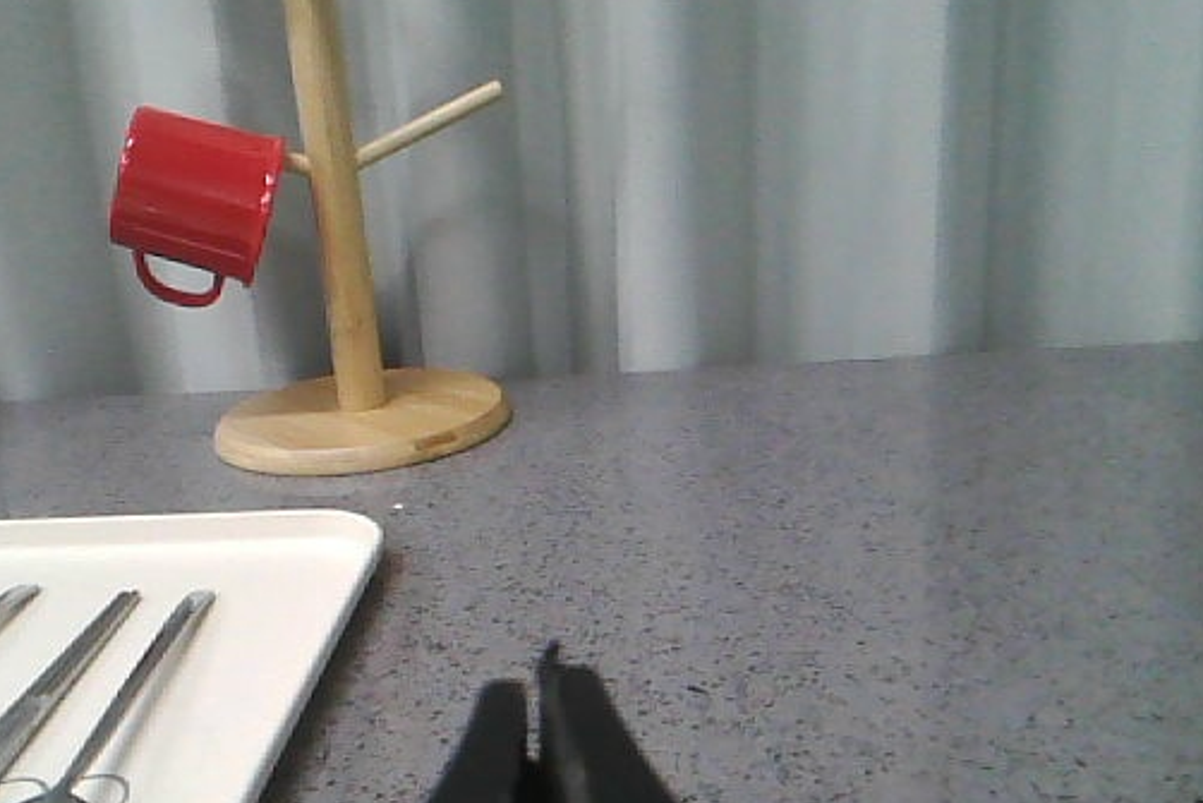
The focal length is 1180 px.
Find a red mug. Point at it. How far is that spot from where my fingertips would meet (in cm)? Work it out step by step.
Where the fingertips would meet: at (550, 763), depth: about 11.7 cm
Red mug: at (195, 190), depth: about 52.2 cm
Forward = object depth - fingertip depth = 52.2 - 11.7 = 40.5 cm
Right of the fingertips: about -14.6 cm
Down from the fingertips: about -14.2 cm
Total distance = sqrt(forward^2 + right^2 + down^2) = sqrt(40.5^2 + (-14.6)^2 + (-14.2)^2) = 45.3 cm
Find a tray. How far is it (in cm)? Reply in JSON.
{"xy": [195, 753], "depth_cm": 32.8}
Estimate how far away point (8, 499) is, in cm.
54.3
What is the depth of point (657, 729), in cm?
32.4
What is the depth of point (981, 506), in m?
0.455
